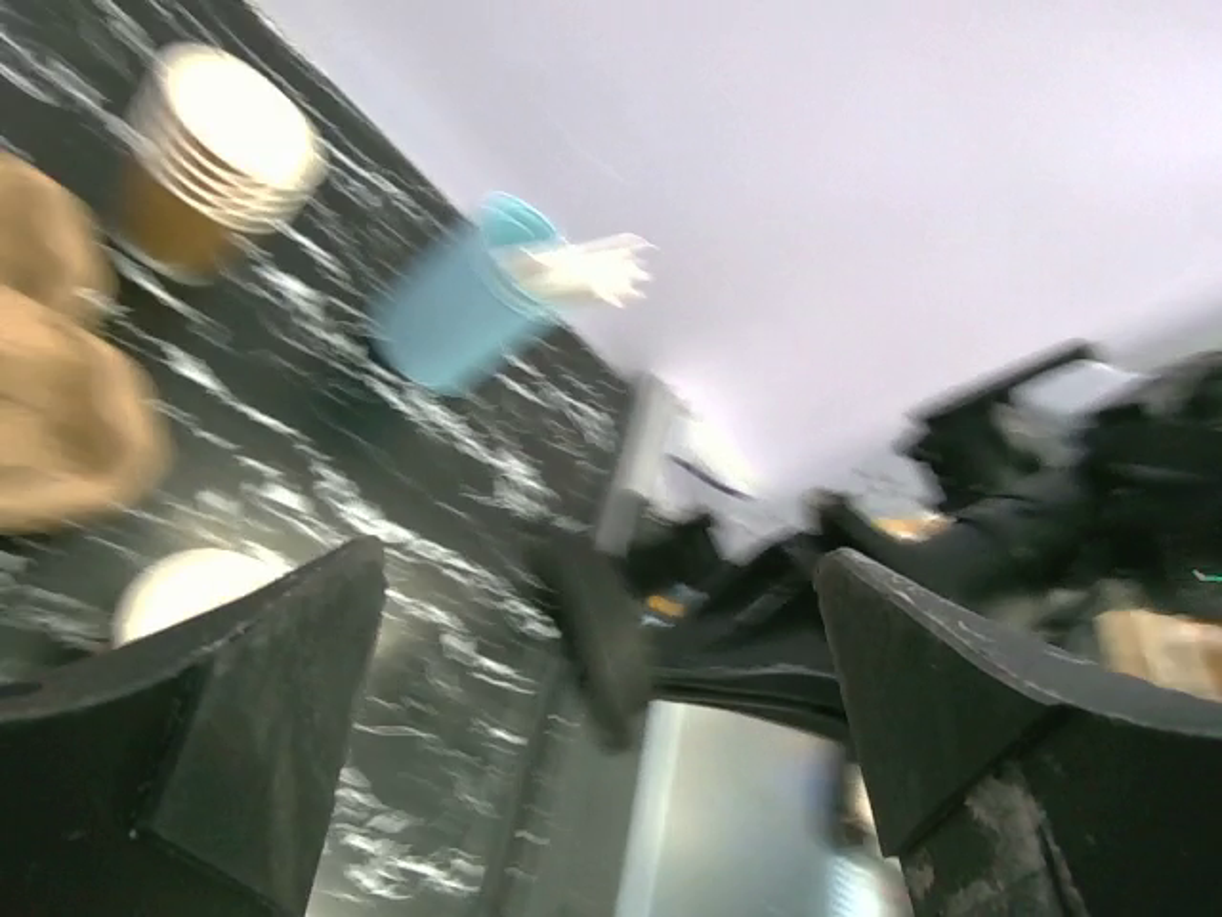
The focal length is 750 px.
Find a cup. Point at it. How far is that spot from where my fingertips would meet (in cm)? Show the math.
Where the fingertips would meet: pixel (604, 562), depth ≈ 14.9 cm
Cup: pixel (222, 167), depth ≈ 44.6 cm
Forward = object depth - fingertip depth = 44.6 - 14.9 = 29.7 cm
Right of the fingertips ≈ -23.5 cm
Down from the fingertips ≈ -20.0 cm
Straight-line distance = sqrt(forward^2 + right^2 + down^2) = sqrt(29.7^2 + (-23.5)^2 + (-20.0)^2) = 42.8 cm
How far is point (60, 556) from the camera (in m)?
0.422
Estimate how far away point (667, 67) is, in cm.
74.3
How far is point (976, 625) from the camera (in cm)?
10.1
